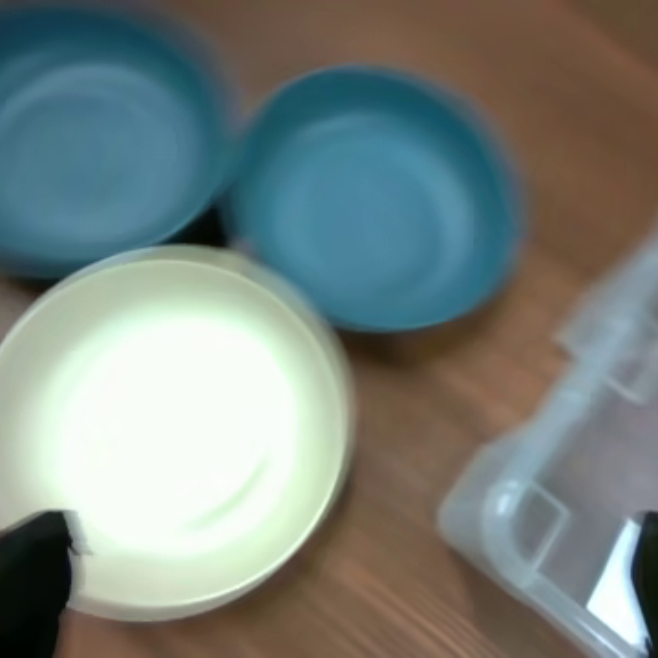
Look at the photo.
Is the cream bowl near <163, 423> small enough across to fit a 80 millimeters opening? Answer yes or no. -> no
How far does the blue bowl near <66, 108> lie from the point of view of this shot? Answer in millimeters. Answer in a sentence. -> Along the camera's viewing axis, the blue bowl near <66, 108> is 422 millimeters out.
